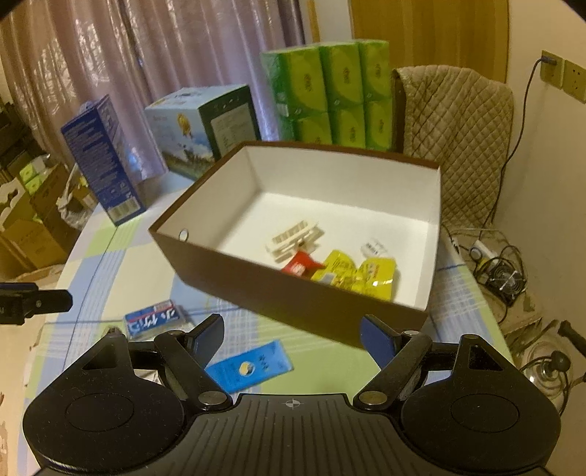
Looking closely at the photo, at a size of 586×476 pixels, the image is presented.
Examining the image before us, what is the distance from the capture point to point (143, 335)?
30.5 centimetres

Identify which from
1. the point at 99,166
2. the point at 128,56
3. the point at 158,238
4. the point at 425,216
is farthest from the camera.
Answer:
the point at 128,56

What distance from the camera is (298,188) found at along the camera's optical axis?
493mm

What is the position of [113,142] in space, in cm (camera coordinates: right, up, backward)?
(-37.5, 23.3, -44.8)

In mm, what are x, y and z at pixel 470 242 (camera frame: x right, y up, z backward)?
(580, 35, -761)

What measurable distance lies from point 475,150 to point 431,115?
20.0 centimetres

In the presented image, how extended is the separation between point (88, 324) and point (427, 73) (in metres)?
0.898

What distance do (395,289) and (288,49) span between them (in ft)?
1.447

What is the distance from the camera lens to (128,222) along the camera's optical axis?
56.0 cm

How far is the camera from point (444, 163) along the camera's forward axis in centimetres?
65.5

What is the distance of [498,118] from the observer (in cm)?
55.6

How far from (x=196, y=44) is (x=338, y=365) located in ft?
4.947

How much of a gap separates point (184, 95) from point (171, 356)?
61.8 cm

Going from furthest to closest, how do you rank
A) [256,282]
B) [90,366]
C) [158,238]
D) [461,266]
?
[461,266] → [158,238] → [256,282] → [90,366]

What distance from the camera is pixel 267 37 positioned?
1.022 meters

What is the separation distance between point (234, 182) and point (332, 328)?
0.315 m

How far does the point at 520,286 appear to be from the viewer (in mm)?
588

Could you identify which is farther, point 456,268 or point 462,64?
point 462,64

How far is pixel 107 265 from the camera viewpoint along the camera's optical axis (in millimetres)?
474

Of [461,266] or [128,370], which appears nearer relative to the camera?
[128,370]

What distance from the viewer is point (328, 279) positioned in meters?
0.365

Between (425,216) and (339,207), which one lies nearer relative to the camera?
(425,216)

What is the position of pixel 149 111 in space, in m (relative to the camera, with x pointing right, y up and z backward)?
(-0.346, 0.344, -0.532)
